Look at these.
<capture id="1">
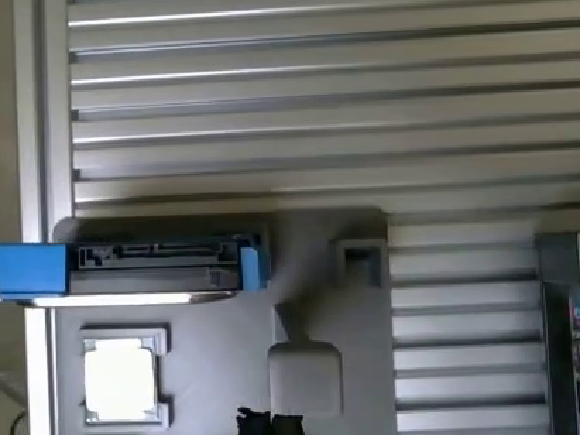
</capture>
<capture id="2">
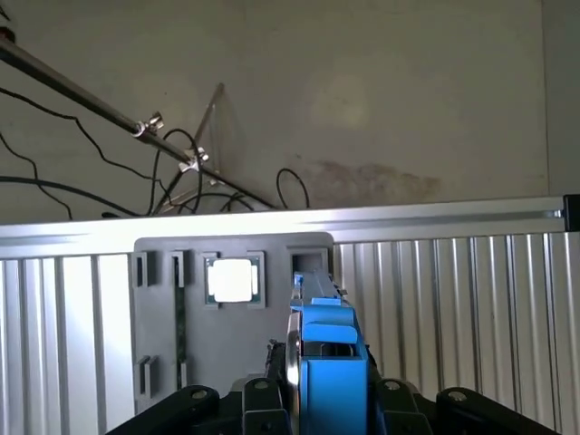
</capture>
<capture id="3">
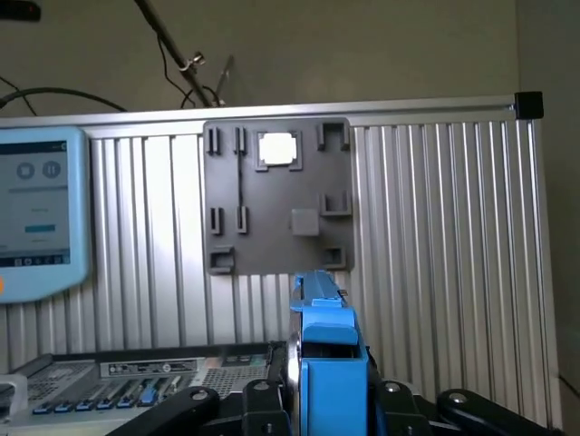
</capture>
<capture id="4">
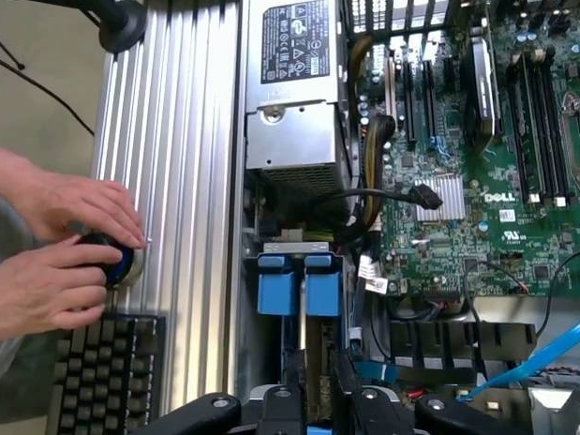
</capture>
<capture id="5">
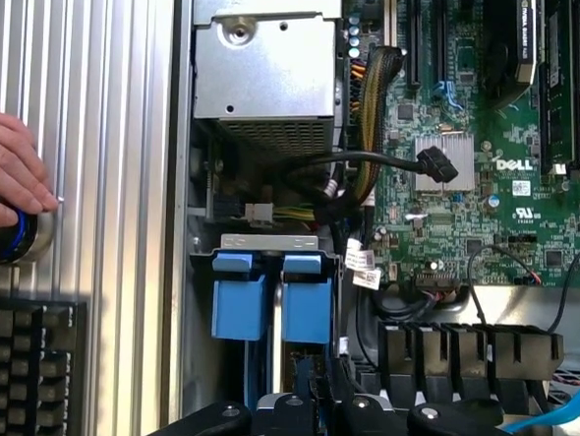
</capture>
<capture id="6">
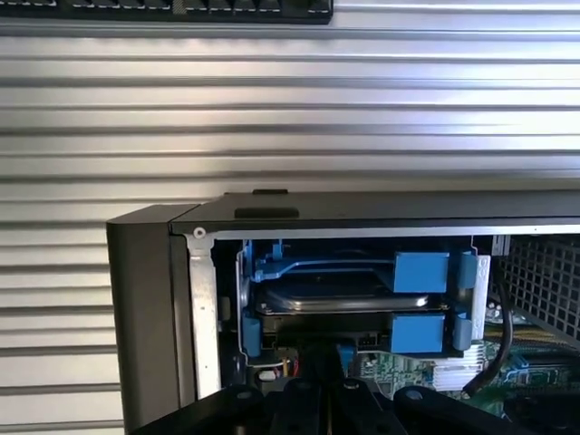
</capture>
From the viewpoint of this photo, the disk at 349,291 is 19 centimetres away.
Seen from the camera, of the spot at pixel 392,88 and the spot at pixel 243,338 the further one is the spot at pixel 392,88.
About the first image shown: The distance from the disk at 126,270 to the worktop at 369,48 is 24 centimetres.
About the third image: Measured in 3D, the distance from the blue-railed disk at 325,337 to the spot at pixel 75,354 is 50 centimetres.
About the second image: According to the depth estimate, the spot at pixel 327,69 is 123 centimetres from the camera.
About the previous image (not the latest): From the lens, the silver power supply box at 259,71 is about 17 centimetres away.
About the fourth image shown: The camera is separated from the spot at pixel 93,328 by 41 centimetres.
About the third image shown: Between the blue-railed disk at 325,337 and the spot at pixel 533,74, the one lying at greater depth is the spot at pixel 533,74.
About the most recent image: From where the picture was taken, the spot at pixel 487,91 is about 32 centimetres away.
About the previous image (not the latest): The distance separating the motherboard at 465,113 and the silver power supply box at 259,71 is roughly 21 centimetres.
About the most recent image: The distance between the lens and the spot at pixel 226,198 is 27 centimetres.
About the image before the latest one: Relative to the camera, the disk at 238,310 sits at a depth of 17 centimetres.
